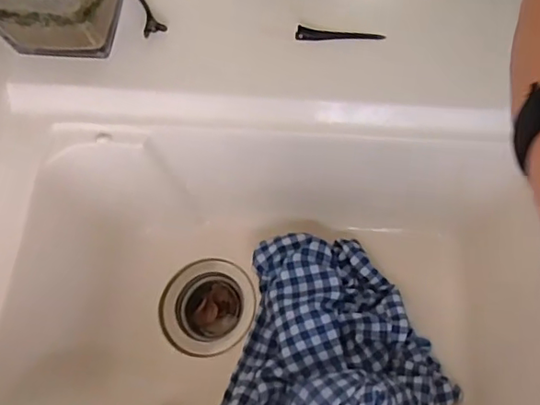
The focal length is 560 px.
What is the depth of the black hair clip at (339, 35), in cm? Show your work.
Opposite edges: (295, 30), (383, 40)
Real size ≈ 8.6 cm
Size in pixels = sqrt((383 - 295)^2 + (40 - 30)^2) = 89 px
Distance = focal length * real size / size in pixels = 560 * 8.6 / 89 = 54.1 cm
